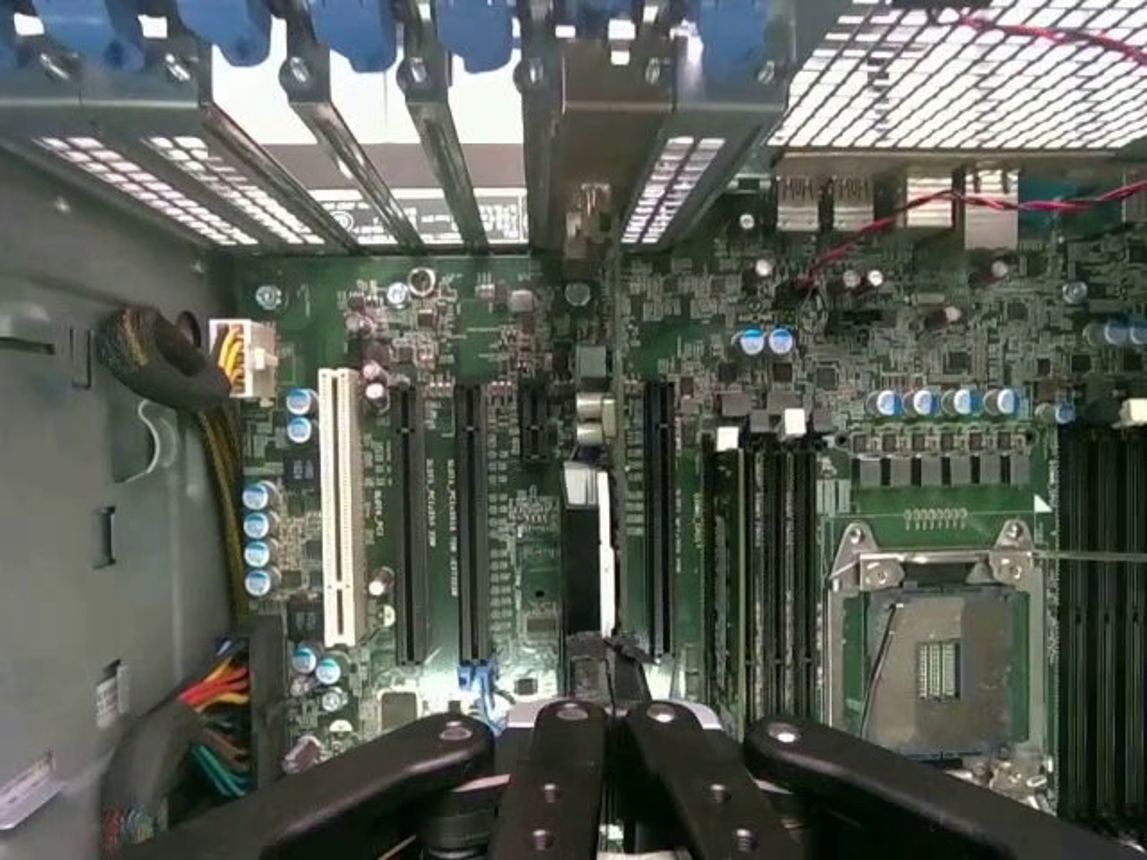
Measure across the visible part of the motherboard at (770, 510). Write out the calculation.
Physical size ≈ 27.0 cm
Edges: (248, 510), (1058, 510)
Size in the image = 1058 - 248 = 810 px
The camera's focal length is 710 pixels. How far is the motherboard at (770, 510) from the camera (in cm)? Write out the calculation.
Depth = focal length × physical size / size in the image = 710 × 27.0 / 810 = 23.7 cm
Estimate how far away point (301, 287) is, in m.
0.228
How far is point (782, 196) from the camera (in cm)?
21.8
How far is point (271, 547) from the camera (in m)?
0.224
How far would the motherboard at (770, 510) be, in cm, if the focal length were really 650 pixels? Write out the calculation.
Depth = focal length × physical size / size in the image = 650 × 27.0 / 810 = 21.7 cm
